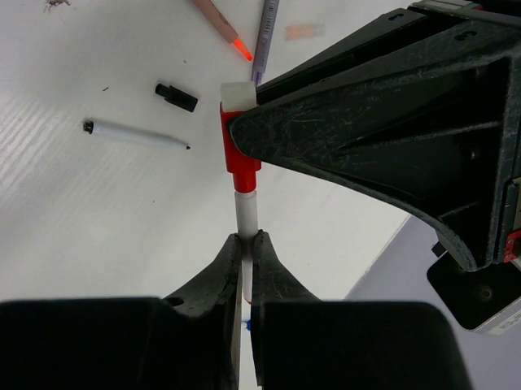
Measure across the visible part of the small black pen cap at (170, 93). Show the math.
Physical size ≈ 3.4 cm
Edge pixels: (156, 87), (195, 106)
Size in pixels = √((195 - 156)² + (106 - 87)²) = 43 px
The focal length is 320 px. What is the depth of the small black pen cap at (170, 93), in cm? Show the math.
Distance = focal length × physical size / size in pixels = 320 × 3.4 / 43 = 25.3 cm
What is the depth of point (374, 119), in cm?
10.3
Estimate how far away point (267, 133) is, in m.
0.10
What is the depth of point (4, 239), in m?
0.24
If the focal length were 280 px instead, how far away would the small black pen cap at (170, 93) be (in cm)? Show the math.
Distance = focal length × physical size / size in pixels = 280 × 3.4 / 43 = 22.1 cm
